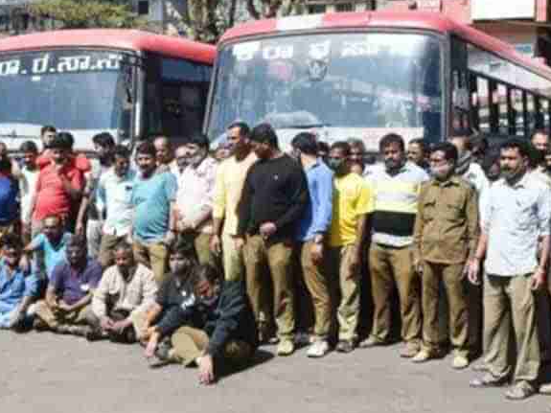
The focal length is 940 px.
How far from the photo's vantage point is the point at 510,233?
6.69 metres

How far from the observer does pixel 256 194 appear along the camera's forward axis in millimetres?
7829

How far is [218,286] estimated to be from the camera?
7721mm

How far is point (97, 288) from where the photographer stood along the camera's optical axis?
28.6 ft

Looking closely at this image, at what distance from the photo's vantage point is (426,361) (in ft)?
25.3

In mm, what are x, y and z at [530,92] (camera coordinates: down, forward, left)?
(-1659, 13684, -3708)

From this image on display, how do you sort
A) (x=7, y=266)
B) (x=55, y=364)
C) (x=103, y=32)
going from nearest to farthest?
(x=55, y=364) < (x=7, y=266) < (x=103, y=32)

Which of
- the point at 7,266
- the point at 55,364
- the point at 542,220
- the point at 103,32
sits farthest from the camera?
the point at 103,32

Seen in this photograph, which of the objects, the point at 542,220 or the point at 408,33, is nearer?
the point at 542,220

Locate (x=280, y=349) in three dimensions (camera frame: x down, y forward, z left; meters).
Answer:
(1.21, 7.96, -0.04)

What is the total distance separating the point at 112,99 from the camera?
11.7 m

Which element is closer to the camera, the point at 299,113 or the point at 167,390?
the point at 167,390

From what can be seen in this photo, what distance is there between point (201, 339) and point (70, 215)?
287 cm

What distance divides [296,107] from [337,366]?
314 cm

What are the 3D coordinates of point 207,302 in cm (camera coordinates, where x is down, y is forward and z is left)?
(78, 765, 55)

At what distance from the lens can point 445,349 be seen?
795cm

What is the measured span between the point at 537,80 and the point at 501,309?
8.25m

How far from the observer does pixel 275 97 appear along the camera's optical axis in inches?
387

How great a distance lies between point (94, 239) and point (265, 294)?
7.68 ft

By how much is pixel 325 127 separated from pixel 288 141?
39 centimetres

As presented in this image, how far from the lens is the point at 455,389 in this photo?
6.90 m

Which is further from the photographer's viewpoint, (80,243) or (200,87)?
(200,87)

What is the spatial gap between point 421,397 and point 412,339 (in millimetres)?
1178
